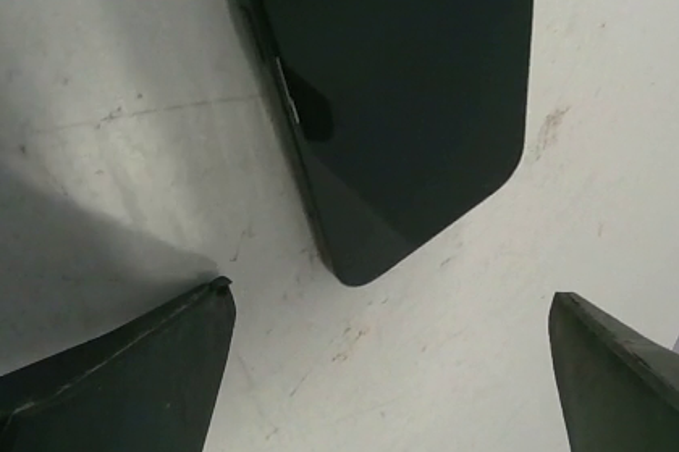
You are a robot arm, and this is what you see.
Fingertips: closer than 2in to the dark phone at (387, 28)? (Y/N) N.
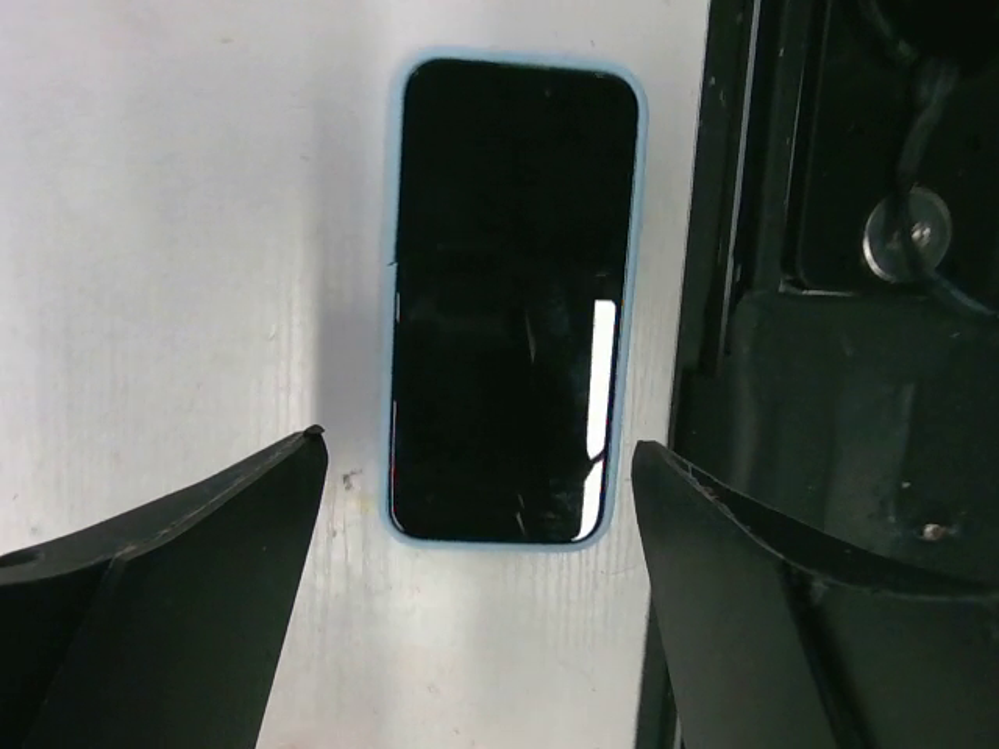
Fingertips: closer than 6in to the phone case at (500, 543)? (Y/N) Y.
